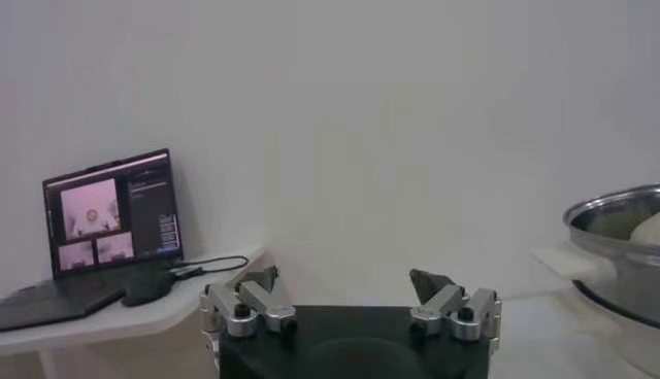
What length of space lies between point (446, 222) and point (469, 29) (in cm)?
39.0

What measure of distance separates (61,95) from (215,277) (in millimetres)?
655

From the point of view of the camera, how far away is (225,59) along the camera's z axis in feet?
2.474

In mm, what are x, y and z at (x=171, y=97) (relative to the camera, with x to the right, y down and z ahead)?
(-365, -226, 781)

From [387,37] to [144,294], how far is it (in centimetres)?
64.4

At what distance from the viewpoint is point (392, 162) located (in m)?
0.717

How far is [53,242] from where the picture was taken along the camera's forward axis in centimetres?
80.6

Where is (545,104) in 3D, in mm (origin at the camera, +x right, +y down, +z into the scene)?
(421, -177, 661)

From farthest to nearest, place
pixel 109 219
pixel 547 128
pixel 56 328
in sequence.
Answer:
pixel 109 219
pixel 547 128
pixel 56 328

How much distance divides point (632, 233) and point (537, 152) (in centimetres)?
28.0

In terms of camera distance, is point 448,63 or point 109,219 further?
point 109,219

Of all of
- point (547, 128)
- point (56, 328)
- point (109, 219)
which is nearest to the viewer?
point (56, 328)

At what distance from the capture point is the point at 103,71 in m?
0.802

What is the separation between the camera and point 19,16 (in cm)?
82.6

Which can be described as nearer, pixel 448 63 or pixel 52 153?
pixel 448 63

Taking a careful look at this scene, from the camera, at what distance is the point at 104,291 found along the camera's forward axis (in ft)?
1.859

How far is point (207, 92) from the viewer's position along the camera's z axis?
766 millimetres

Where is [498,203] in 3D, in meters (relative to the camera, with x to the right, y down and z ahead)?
(0.344, 0.017, 0.692)

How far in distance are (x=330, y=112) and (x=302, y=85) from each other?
0.084 meters

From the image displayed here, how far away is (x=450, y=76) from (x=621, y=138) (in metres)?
0.338

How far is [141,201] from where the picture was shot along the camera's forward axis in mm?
763

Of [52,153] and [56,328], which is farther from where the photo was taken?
[52,153]

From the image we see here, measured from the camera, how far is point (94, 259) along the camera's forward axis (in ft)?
2.546
